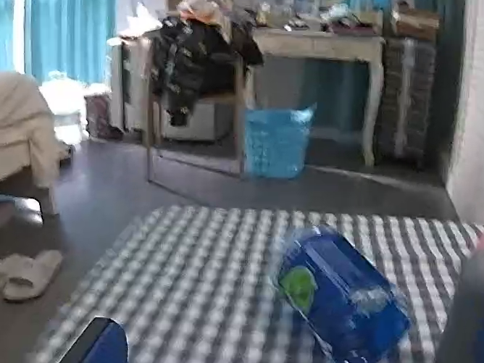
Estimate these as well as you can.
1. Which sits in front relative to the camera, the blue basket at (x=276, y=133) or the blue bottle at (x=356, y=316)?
the blue bottle
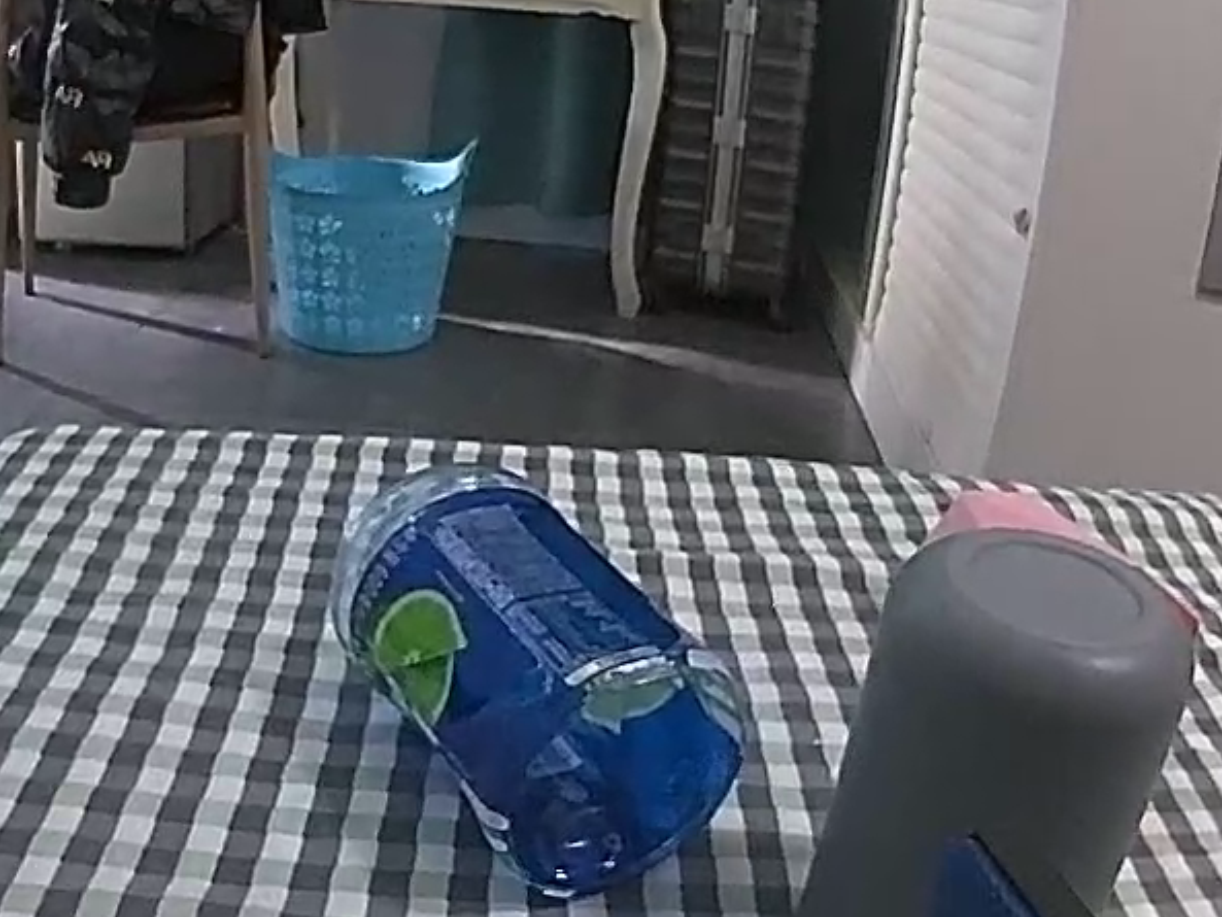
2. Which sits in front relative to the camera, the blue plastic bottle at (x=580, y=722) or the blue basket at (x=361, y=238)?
the blue plastic bottle
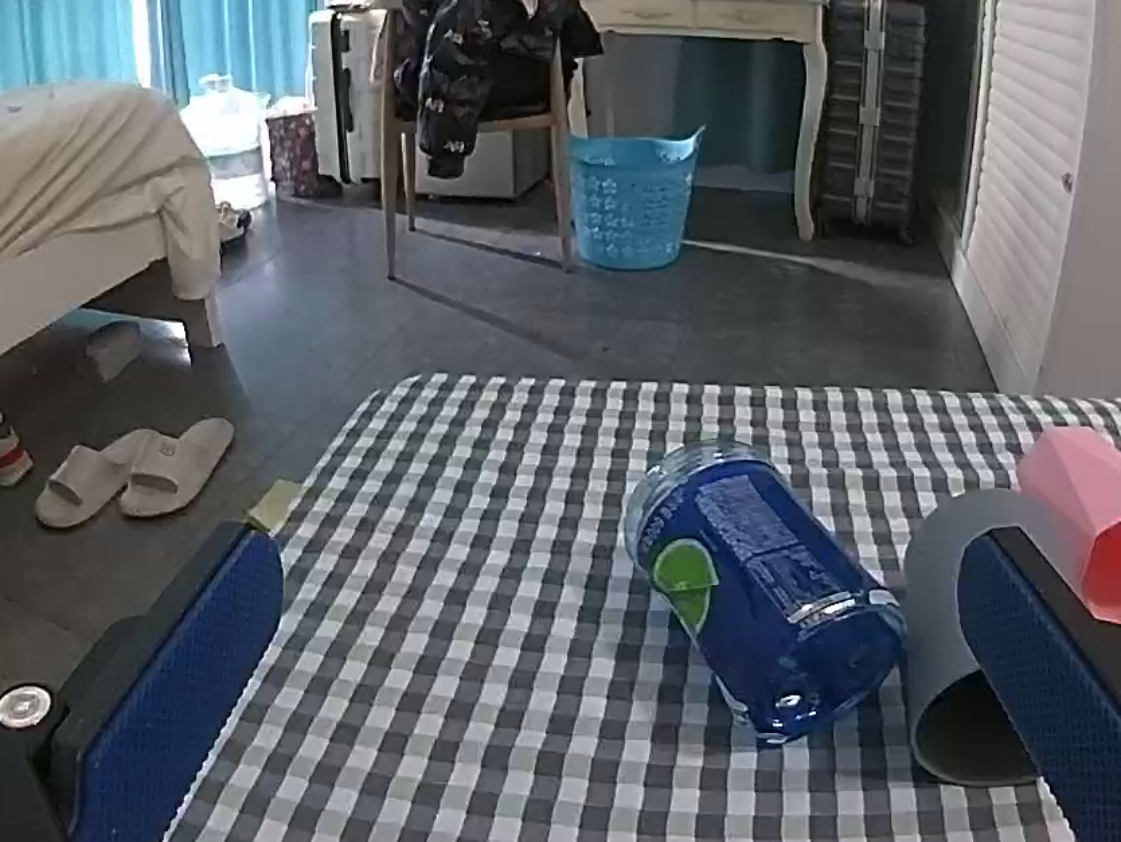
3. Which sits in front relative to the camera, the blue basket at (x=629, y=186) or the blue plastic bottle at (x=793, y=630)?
the blue plastic bottle
